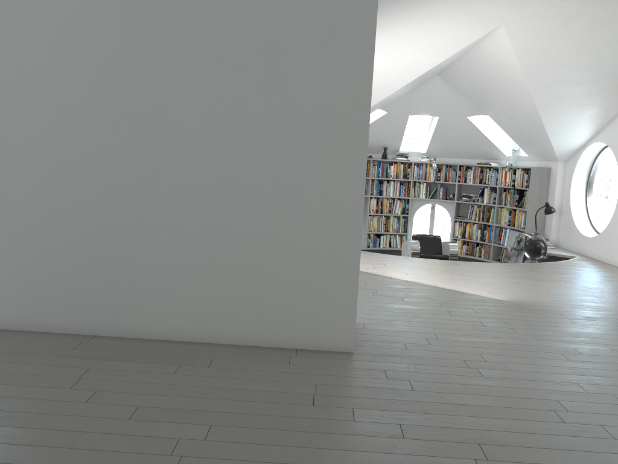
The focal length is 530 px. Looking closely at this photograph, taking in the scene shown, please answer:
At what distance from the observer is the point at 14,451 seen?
208 centimetres

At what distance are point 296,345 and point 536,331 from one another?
1.96 meters

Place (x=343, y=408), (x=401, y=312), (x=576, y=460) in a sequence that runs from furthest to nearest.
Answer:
(x=401, y=312), (x=343, y=408), (x=576, y=460)

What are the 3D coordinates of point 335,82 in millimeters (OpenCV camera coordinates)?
(160, -810, 3251)

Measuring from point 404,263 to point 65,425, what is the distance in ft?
16.3

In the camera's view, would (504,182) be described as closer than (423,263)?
No

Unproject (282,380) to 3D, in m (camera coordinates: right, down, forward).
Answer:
(-0.14, 0.89, 2.91)

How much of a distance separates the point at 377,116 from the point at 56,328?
25.7 ft

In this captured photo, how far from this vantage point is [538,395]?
291 centimetres

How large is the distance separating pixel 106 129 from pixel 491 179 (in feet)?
29.0

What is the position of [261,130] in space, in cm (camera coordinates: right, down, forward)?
(-29, -53, 329)

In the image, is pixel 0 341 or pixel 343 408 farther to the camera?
pixel 0 341

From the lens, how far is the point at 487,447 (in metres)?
2.32

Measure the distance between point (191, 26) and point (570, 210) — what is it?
778 cm

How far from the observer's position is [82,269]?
11.2 ft

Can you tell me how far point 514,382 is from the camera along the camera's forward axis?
10.1 feet

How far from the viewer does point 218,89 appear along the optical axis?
3.27m

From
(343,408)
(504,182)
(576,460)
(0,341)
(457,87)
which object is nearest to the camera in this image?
(576,460)

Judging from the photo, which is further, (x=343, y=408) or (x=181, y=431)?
(x=343, y=408)

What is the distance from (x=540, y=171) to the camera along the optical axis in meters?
9.57

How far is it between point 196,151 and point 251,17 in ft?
2.88

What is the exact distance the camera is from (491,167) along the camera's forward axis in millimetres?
10858

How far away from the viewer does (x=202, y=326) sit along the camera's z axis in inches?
135
